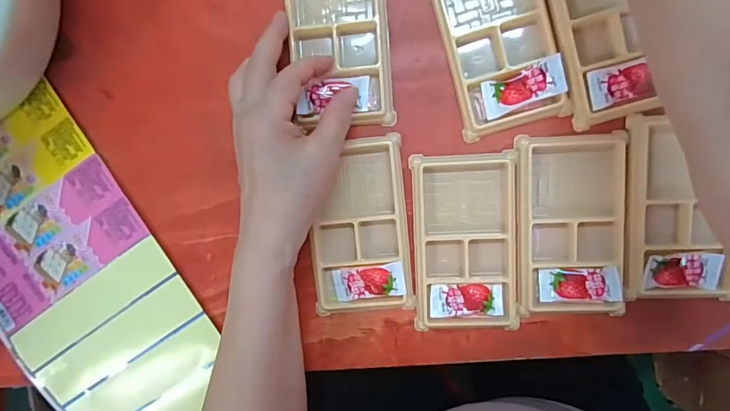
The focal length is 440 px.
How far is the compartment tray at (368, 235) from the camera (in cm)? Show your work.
Endpoints: (350, 140), (366, 310)
True size: about 13.5 cm
Size in pixels = sqrt((366 - 350)^2 + (310 - 140)^2) = 171 px
Depth = focal length * true size / size in pixels = 440 * 13.5 / 171 = 34.7 cm
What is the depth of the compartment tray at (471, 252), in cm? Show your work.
Endpoints: (462, 155), (467, 327)
True size: about 13.4 cm
Size in pixels = sqrt((467 - 462)^2 + (327 - 155)^2) = 172 px
Depth = focal length * true size / size in pixels = 440 * 13.4 / 172 = 34.3 cm
